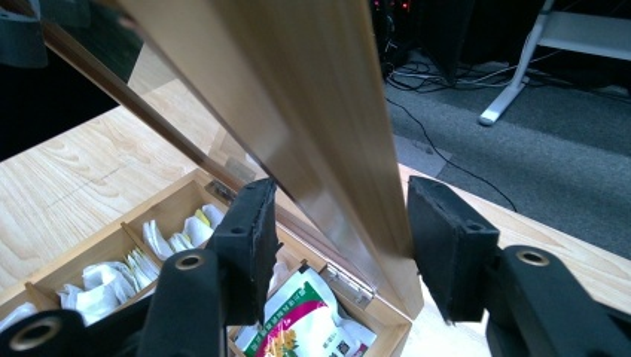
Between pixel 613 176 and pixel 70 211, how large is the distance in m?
1.654

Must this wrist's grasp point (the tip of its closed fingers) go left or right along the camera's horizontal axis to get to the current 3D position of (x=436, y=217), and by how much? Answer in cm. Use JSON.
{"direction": "right", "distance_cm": 2.1}

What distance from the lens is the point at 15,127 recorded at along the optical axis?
3.117 ft

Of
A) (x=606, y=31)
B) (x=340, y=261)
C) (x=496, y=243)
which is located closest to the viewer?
(x=496, y=243)

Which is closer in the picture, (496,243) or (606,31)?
(496,243)

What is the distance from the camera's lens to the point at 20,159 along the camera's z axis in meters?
0.459

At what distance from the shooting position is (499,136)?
1.438 metres

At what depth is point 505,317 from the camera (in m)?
0.065

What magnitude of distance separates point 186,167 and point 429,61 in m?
1.921

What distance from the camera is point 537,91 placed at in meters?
1.670

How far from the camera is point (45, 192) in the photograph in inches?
16.02

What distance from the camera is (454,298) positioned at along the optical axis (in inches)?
2.95

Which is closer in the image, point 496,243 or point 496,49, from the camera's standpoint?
point 496,243

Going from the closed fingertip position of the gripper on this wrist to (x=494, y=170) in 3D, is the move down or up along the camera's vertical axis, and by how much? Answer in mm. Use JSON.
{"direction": "up", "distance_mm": 45}

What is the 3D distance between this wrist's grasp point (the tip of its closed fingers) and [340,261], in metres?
0.120

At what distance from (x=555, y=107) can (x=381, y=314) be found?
1820 mm

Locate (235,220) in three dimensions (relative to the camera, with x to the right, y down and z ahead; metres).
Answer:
(-0.019, 0.010, 0.076)

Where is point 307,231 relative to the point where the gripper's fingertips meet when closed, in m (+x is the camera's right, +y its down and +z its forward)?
(-0.014, 0.030, 0.125)

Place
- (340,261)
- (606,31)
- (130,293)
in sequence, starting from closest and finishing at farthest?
(340,261)
(130,293)
(606,31)

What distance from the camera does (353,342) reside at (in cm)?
20.1

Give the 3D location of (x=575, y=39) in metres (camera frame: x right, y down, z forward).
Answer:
(1.150, -0.618, 1.413)

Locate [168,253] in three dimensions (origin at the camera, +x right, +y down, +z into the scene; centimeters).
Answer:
(-12.0, 6.1, 26.7)

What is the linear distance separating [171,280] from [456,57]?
1676 mm

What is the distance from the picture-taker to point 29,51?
0.156 metres

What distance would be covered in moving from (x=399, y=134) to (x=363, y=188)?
4.938 ft

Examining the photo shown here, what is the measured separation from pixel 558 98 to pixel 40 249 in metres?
2.032
